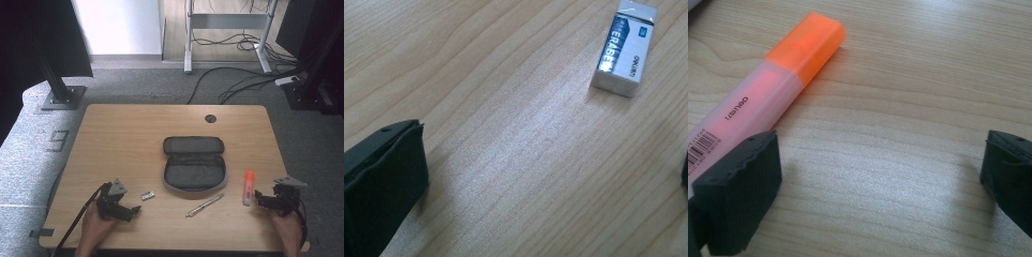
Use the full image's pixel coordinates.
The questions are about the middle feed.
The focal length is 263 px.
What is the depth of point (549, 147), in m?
0.10
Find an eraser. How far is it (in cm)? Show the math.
Pixel: (625, 46)
Edge pixels: (606, 41), (646, 54)
Size in the image = √((646 − 606)² + (54 − 41)²) = 42 px
Physical size ≈ 1.7 cm
Distance from the camera = focal length × physical size ÷ size in the image = 263 × 1.7 ÷ 42 = 10.6 cm
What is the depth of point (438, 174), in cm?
9.6
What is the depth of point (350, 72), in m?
0.11
